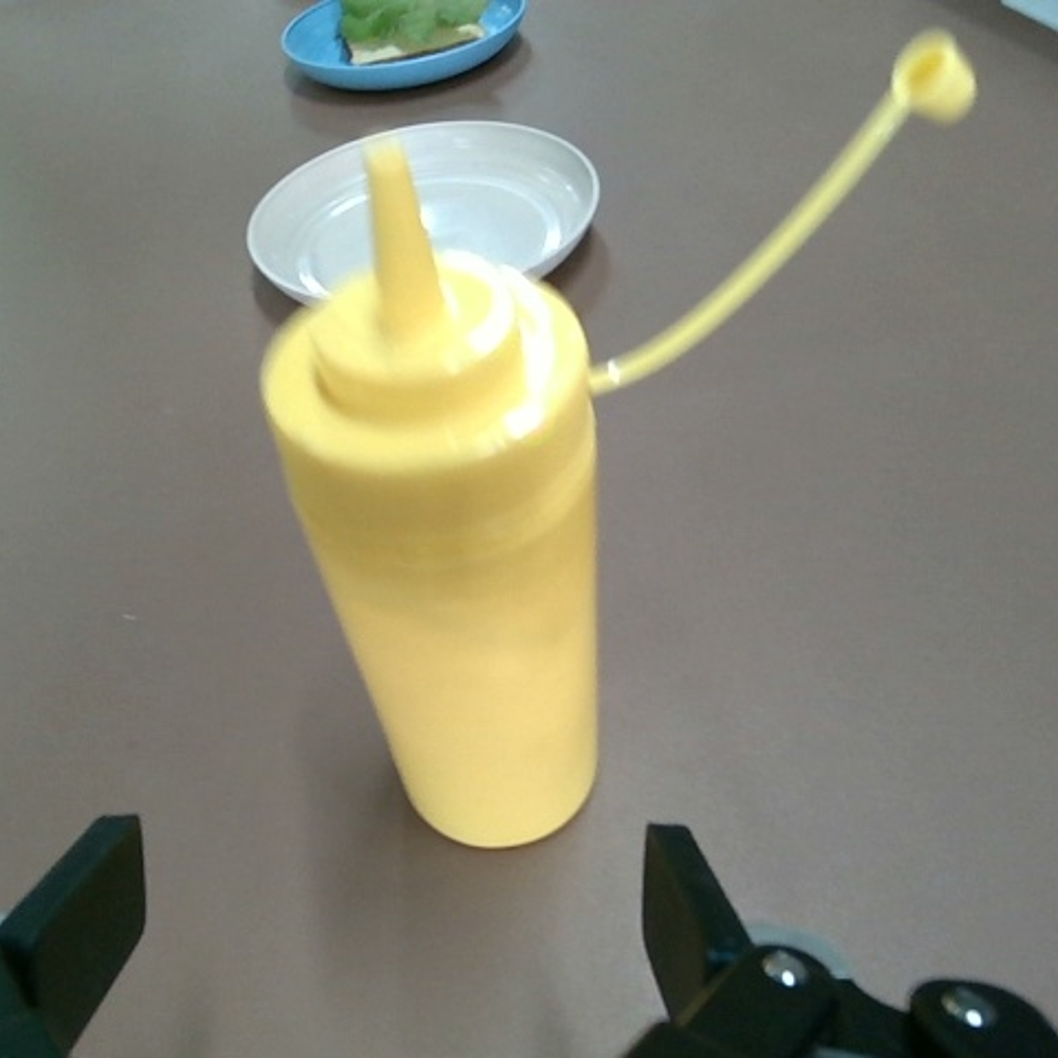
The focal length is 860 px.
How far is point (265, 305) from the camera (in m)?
0.471
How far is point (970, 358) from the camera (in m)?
0.369
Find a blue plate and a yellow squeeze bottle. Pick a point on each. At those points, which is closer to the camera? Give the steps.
Blue plate: pixel (311, 42), depth ~ 69.3 cm
Yellow squeeze bottle: pixel (430, 408), depth ~ 13.8 cm
Compare the depths: 13.8 < 69.3
Answer: yellow squeeze bottle
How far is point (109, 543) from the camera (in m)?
0.367
